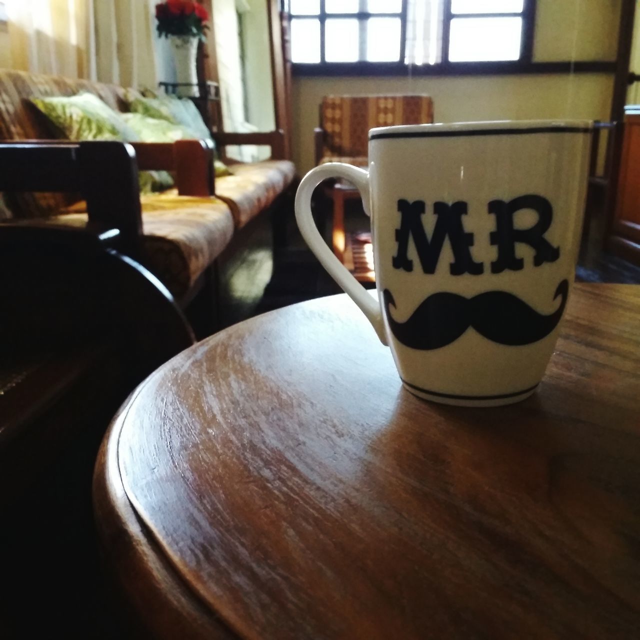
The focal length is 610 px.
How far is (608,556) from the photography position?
20cm

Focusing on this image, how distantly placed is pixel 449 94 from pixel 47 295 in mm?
3642

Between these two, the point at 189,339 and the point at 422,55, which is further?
the point at 422,55

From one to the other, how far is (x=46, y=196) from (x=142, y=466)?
129 centimetres

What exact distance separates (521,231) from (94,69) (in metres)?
2.37

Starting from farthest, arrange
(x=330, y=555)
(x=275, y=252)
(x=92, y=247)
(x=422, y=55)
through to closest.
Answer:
(x=422, y=55), (x=275, y=252), (x=92, y=247), (x=330, y=555)

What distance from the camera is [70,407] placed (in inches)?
26.5

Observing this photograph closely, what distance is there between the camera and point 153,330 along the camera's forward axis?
2.55ft

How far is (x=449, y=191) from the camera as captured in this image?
0.28 metres

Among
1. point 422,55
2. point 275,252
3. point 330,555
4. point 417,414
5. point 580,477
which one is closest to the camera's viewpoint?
point 330,555

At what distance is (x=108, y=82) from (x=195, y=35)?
1.72 ft

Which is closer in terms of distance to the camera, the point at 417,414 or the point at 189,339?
the point at 417,414

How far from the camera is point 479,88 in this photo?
3914 millimetres

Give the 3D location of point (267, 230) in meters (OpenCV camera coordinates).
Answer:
(-0.23, -0.39, 2.67)

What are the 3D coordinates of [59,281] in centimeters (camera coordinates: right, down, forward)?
(-34, -5, 79)

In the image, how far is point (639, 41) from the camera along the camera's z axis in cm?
362

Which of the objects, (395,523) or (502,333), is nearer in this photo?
(395,523)

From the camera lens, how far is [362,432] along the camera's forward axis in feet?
0.96

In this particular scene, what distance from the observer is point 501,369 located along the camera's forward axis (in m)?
0.31

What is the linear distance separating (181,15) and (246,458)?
2.80 m

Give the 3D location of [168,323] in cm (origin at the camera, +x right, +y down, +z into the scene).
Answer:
(-19, 0, 77)

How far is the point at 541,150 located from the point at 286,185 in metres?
2.72

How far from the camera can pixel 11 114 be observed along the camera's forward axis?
54.2 inches
